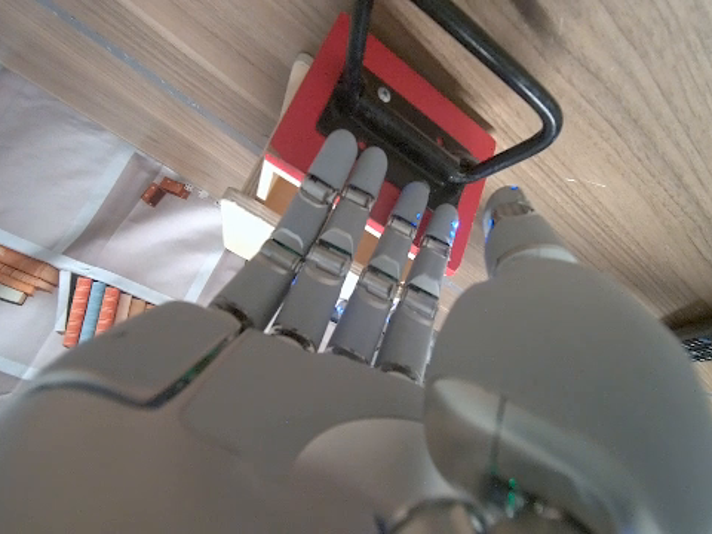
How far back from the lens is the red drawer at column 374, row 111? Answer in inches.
That's 6.4 inches.

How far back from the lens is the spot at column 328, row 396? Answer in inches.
That's 2.4 inches.

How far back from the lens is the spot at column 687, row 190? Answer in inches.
That's 7.3 inches.

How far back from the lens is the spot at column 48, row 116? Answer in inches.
That's 20.3 inches.

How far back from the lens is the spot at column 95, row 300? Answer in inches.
That's 20.8 inches.

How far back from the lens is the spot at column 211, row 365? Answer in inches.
That's 2.5 inches.

